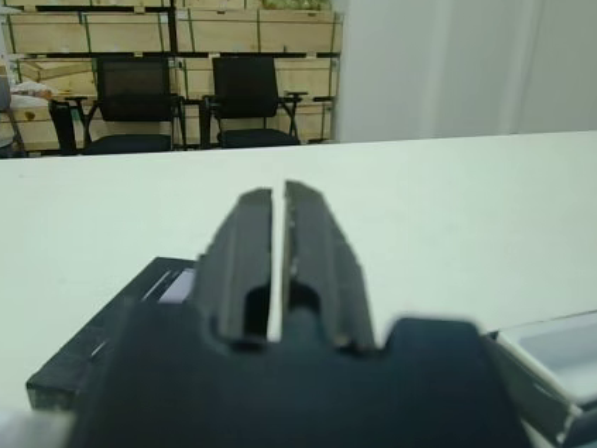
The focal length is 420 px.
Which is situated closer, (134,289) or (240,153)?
(134,289)

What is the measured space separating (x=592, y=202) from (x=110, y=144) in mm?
2323

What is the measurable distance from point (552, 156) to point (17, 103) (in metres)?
2.68

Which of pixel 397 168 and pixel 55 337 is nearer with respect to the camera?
pixel 55 337

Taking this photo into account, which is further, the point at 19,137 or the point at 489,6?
the point at 489,6

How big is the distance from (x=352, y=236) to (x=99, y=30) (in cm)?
285.5

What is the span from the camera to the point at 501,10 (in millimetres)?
2796

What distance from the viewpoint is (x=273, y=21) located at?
2.72m

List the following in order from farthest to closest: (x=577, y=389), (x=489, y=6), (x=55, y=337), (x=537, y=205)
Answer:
1. (x=489, y=6)
2. (x=537, y=205)
3. (x=55, y=337)
4. (x=577, y=389)

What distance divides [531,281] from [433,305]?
81mm

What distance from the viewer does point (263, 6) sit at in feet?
9.08

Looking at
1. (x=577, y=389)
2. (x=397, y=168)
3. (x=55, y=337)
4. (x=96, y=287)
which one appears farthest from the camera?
(x=397, y=168)

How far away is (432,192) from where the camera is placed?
46.7 cm

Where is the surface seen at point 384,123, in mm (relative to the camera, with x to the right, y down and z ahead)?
(578, -676, 2873)

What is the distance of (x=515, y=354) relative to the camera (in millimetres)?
177

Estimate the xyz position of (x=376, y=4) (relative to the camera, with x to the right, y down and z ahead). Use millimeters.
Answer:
(473, -1345, 2626)

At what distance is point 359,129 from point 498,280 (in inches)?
104.99

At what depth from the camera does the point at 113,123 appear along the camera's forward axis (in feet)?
8.15

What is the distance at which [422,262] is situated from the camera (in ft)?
1.00

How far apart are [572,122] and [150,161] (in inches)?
115.07

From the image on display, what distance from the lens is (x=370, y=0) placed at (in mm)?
2613

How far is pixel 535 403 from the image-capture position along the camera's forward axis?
16.6 cm

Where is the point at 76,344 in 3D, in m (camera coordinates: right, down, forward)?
(-0.094, 0.051, 0.170)
